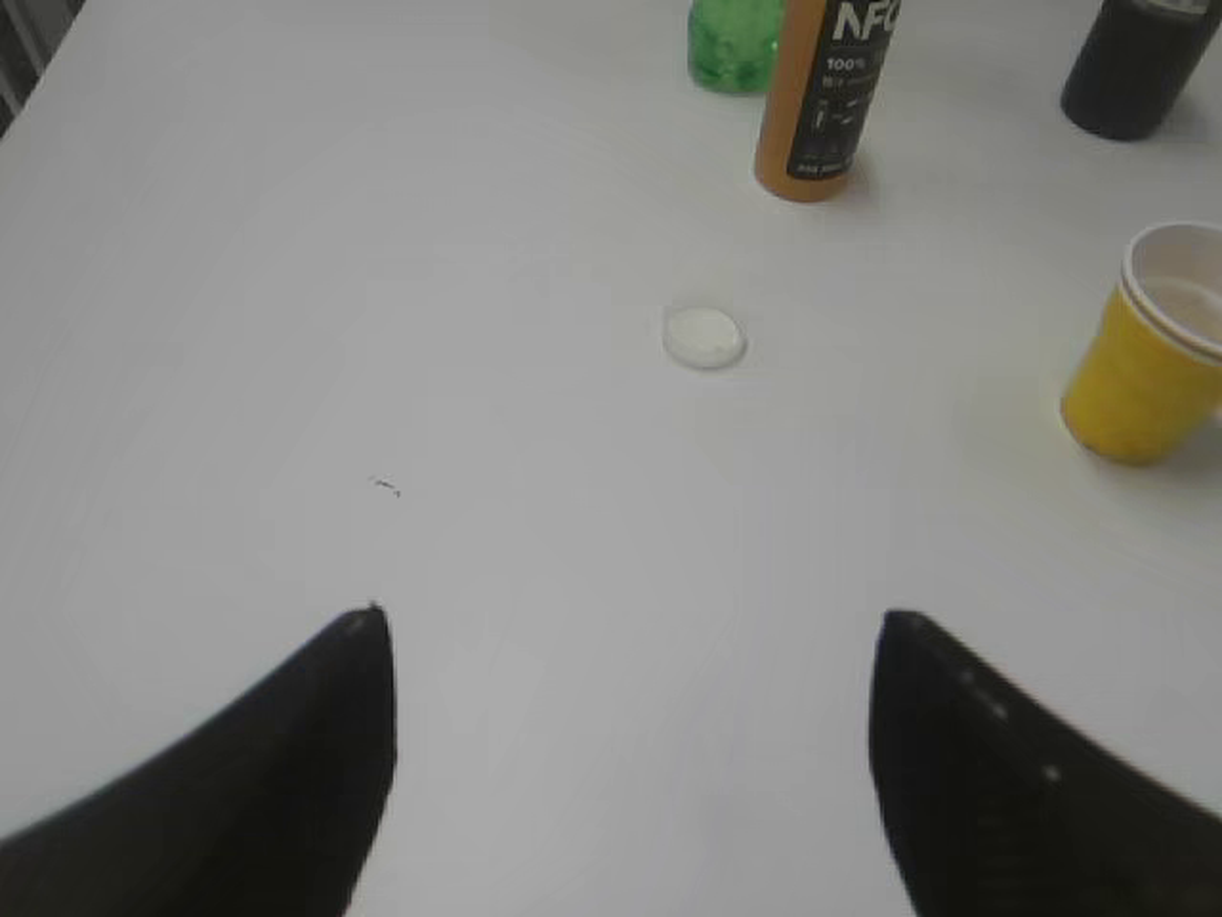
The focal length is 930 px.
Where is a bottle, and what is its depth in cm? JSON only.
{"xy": [833, 39], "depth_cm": 42.2}
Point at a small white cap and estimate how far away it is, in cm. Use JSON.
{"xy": [701, 335], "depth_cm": 44.1}
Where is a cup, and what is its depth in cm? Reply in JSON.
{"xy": [1142, 390], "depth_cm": 36.5}
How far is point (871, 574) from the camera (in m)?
0.371
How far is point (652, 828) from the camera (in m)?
0.311
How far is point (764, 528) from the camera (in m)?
0.381
